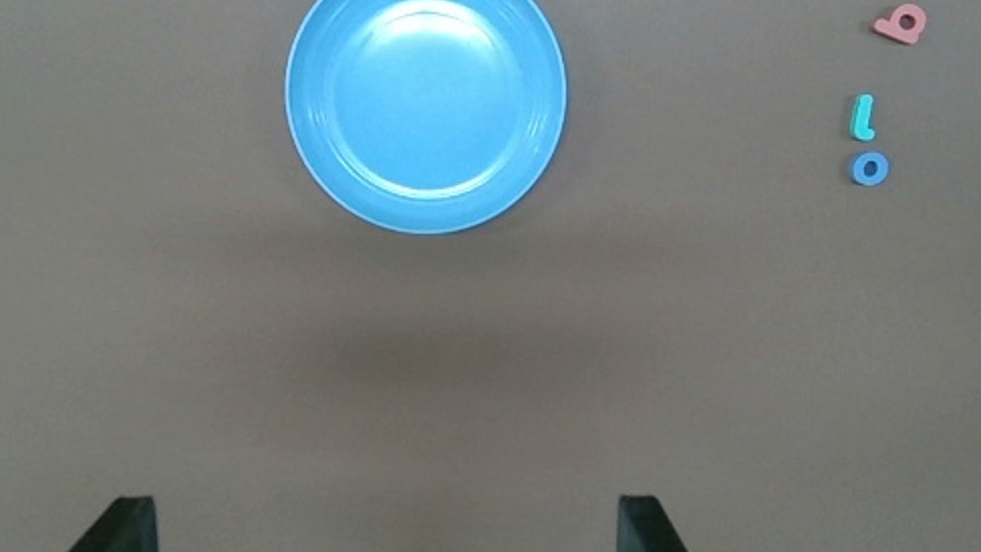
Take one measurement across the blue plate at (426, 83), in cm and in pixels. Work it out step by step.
Physical span ~ 19.6 cm
Opposite edges: (287, 91), (565, 91)
Span in the image = 565 - 287 = 278 px
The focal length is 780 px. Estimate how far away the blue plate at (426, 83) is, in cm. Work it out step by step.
Distance from the camera = focal length * physical span / span in the image = 780 * 19.6 / 278 = 55.0 cm
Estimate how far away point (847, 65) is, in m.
0.55
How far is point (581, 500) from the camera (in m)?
0.62
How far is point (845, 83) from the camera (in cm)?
55.6
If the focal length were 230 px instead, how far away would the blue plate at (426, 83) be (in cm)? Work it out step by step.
Distance from the camera = focal length * physical span / span in the image = 230 * 19.6 / 278 = 16.2 cm
